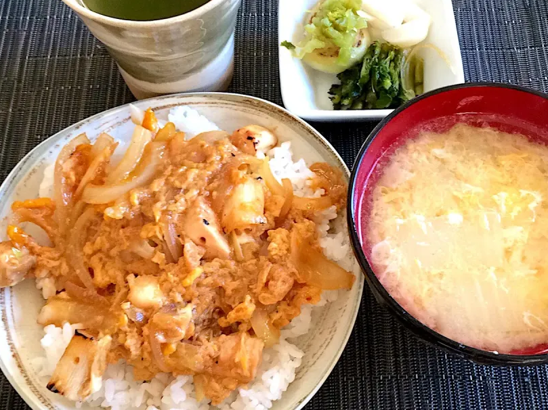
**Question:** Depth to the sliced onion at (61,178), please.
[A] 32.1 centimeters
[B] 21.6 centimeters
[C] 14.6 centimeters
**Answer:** [A]

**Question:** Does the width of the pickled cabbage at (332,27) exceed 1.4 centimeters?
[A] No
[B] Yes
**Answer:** [B]

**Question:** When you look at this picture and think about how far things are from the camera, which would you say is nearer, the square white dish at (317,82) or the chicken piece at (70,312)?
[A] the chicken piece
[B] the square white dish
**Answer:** [A]

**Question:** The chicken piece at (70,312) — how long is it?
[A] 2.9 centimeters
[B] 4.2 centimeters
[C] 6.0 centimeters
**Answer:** [A]

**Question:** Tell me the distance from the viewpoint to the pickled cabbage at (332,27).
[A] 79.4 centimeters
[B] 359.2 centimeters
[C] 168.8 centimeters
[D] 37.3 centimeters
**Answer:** [D]

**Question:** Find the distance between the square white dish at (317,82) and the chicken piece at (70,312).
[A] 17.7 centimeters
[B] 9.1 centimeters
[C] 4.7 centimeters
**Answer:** [A]

